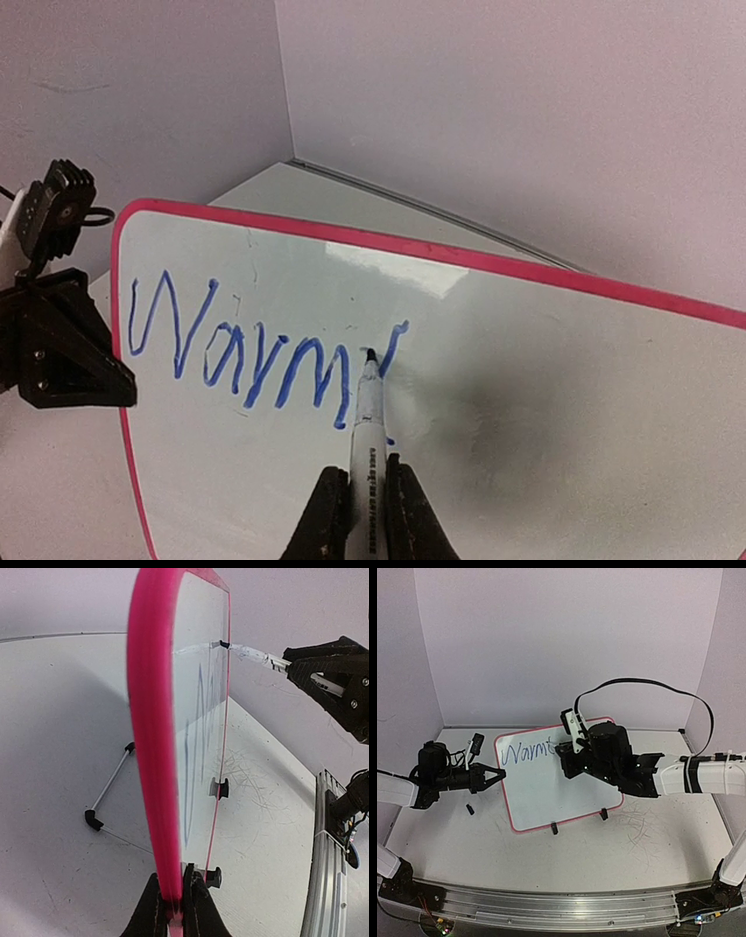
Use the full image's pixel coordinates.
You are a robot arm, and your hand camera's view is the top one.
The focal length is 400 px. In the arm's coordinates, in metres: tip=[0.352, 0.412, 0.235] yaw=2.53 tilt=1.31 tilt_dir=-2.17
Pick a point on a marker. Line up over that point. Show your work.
Marker: pixel (367, 421)
Going straight down, the gripper lands at: (373, 480)
Gap right in the picture ≈ -0.001 m
Gap up in the picture ≈ 0.019 m
Picture right, in the arm's axes = (cos(yaw), sin(yaw)) = (cos(2.53), sin(2.53)) = (-0.819, 0.574)
Picture up, in the arm's axes = (-sin(yaw), cos(yaw)) = (-0.574, -0.819)
Move = gap right · picture right + gap up · picture up = -0.001 · (-0.819, 0.574) + 0.019 · (-0.574, -0.819) = (-0.010, -0.016) m
Target = tip + move = (0.352, 0.412) + (-0.010, -0.016) = (0.342, 0.396) m
Distance to move = √((-0.010)² + (-0.016)²) = 0.019 m
Lined up before moving (within 0.02 m)? 0.019 < 0.02, so yes
